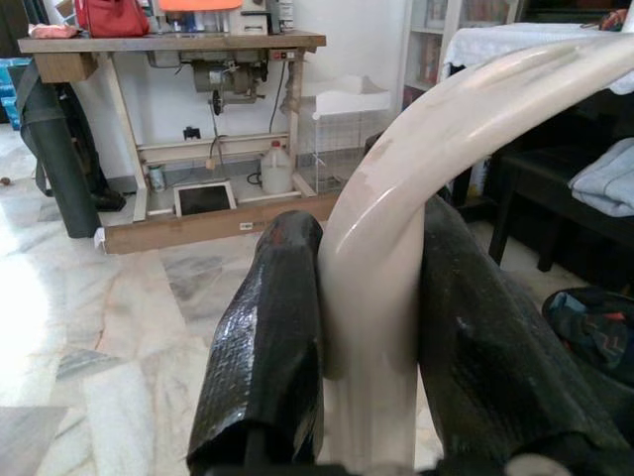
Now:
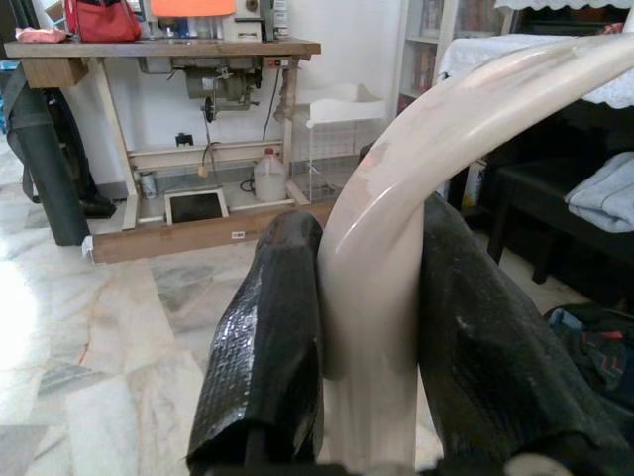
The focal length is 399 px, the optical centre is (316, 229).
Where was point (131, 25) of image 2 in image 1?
[139, 20]
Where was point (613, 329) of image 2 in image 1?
[616, 311]
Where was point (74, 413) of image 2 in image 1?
[92, 395]
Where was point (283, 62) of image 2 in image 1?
[289, 55]
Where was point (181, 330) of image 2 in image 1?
[192, 318]
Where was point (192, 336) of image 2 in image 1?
[203, 323]
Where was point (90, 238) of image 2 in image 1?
[102, 230]
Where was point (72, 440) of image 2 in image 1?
[91, 421]
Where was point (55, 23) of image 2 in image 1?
[66, 19]
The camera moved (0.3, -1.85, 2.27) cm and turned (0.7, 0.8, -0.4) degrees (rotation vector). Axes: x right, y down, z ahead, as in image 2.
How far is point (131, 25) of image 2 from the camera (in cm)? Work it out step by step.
Match in image 1: (139, 20)
Lens distortion: small
Without the rotation = (139, 20) rotated by (-0.7, -0.8, 0.4) degrees = (135, 24)
Shift in x = 135 - 131 = 4 px, too small to triangulate
Depth: about 133.9 cm
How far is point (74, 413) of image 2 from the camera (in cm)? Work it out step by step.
Match in image 1: (92, 395)
Lens distortion: small
Without the rotation = (92, 395) rotated by (-0.7, -0.8, 0.4) degrees = (82, 401)
Shift in y = 401 - 413 = -12 px
Pixels from centre = 401 - 229 = 172 px
Depth = (focal length * move down - pixels from centre * move ahead) / shift = (399 * (-1.85) - 172 * 2.27) / (-12) = (-738.15 - 390.44) / (-12) = -1128.59 / (-12) = 94.0 cm
